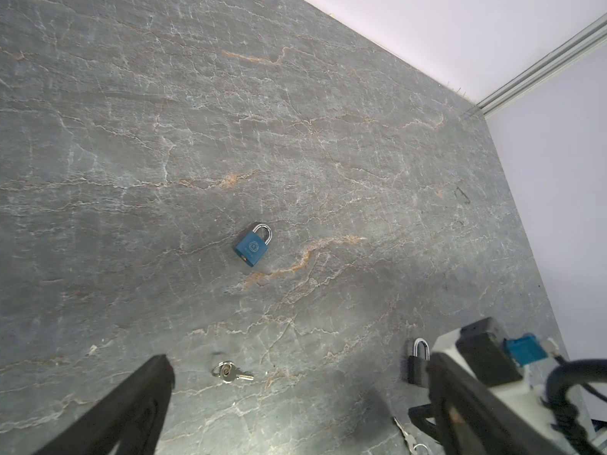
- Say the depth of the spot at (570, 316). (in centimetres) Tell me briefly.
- About 55.2 cm.
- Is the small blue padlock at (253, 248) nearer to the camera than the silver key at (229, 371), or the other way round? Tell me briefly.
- It looks like the silver key is nearer.
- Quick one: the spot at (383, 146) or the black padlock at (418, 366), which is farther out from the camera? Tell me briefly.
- The spot at (383, 146) is further.
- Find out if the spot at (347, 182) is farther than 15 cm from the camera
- yes
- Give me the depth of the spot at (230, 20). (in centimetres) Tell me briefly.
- Somewhere near 34.5 cm.
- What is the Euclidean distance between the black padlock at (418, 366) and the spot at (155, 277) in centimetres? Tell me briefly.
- Best guess: 30.0 cm.
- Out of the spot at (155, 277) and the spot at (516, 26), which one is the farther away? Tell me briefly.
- The spot at (516, 26).
